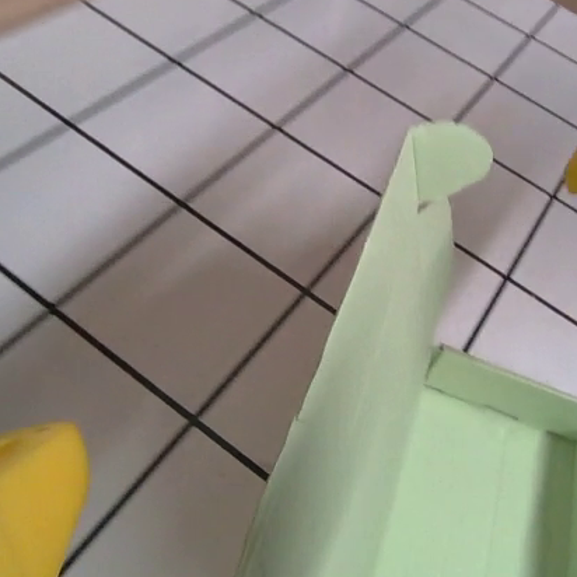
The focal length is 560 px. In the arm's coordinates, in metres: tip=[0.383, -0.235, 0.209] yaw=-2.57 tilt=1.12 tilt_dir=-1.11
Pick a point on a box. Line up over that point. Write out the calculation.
Box: pixel (468, 500)
Where the gripper would land: (312, 517)
Gap right in the picture: about 0.104 m
Gap up in the picture: about 0.042 m
Picture right, in the arm's axes = (cos(yaw), sin(yaw)) = (cos(-2.57), sin(-2.57)) = (-0.841, -0.541)
Picture up, in the arm's axes = (-sin(yaw), cos(yaw)) = (0.541, -0.841)
Move = gap right * picture right + gap up * picture up = 0.104 * (-0.841, -0.541) + 0.042 * (0.541, -0.841) = (-0.065, -0.092) m
Target = tip + move = (0.383, -0.235) + (-0.065, -0.092) = (0.318, -0.327) m
Length of the move = sqrt((-0.065)^2 + (-0.092)^2) = 0.113 m
Lined up already (within 0.02 m)? 0.113 >= 0.02, so no
